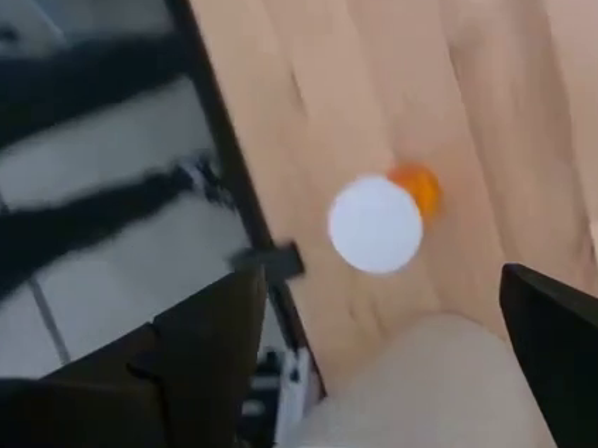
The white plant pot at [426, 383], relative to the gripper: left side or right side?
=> right
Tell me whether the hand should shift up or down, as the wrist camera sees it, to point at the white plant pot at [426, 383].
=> down
